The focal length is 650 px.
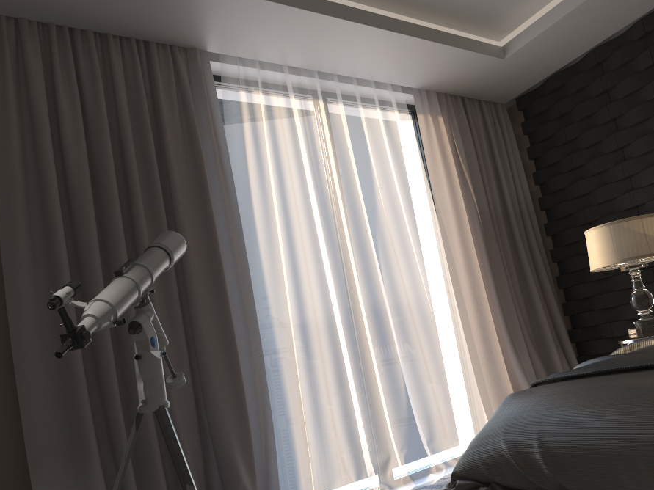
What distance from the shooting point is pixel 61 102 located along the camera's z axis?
3.01 metres

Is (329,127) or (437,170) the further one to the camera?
(437,170)

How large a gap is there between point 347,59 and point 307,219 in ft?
3.27

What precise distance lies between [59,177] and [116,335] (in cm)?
74

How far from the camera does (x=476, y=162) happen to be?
4.49 meters

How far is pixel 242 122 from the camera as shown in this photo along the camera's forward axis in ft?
11.7

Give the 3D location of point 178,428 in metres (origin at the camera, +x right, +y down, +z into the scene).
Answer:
(-0.61, 0.77, 2.81)

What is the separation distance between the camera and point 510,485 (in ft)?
6.26

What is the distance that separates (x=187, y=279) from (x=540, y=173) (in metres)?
2.80

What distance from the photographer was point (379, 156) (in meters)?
4.09

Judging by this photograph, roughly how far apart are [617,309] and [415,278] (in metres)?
1.41

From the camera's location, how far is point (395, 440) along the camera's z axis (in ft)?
12.1

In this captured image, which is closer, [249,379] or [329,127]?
[249,379]

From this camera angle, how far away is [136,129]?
3.21 m

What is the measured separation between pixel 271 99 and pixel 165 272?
1.23 meters

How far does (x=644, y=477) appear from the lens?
1.46 meters

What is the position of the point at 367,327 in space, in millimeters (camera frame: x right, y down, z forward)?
(228, 465, 3639)

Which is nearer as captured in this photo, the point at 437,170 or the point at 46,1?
the point at 46,1

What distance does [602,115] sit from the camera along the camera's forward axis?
4087 millimetres

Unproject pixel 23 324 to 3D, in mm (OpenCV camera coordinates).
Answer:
(-1183, 313, 2722)

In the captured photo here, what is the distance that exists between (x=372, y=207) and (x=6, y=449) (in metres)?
2.23

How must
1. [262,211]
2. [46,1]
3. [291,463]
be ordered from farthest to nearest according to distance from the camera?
[262,211] → [291,463] → [46,1]

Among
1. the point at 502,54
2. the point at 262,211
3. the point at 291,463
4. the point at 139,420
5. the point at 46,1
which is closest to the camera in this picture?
the point at 139,420
